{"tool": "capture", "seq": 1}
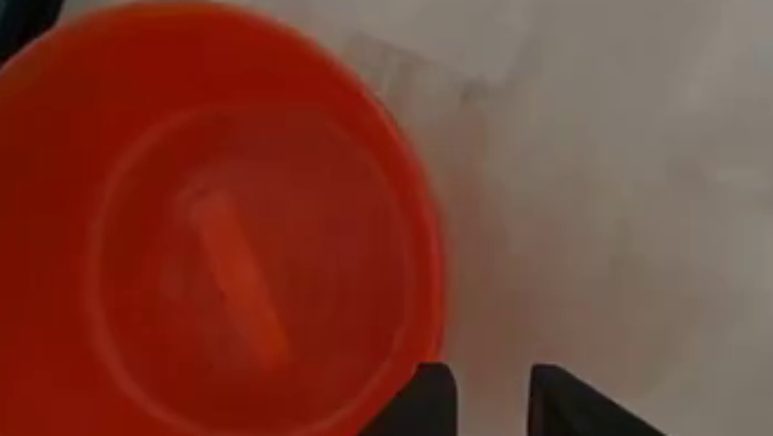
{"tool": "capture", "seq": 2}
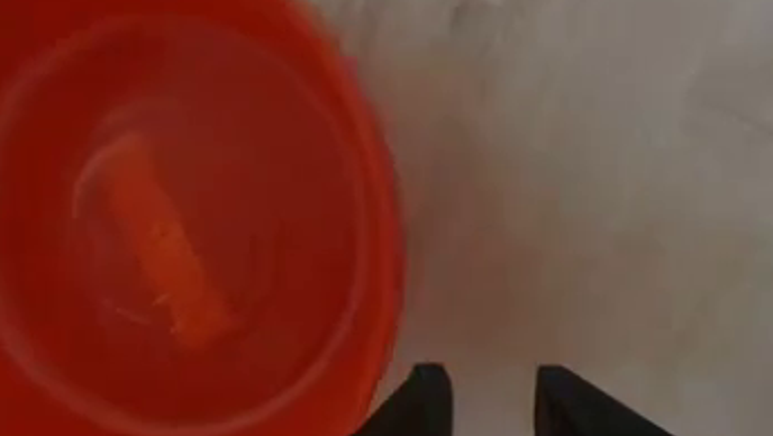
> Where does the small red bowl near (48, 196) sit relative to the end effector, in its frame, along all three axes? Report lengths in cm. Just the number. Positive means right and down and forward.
-9.8, -1.5, 6.3
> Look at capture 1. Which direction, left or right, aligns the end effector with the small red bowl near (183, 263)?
left
